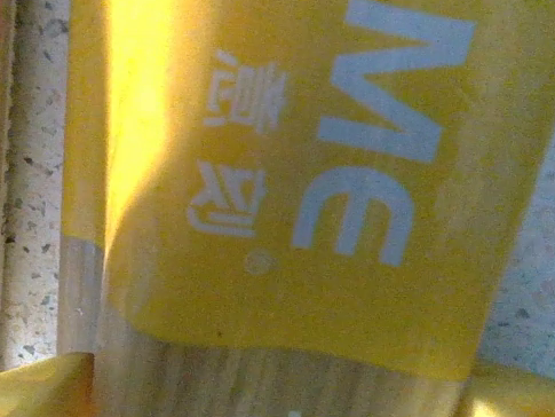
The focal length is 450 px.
fingertips to the loose yellow pack seen at (303, 157) (centimetres) = 5.3
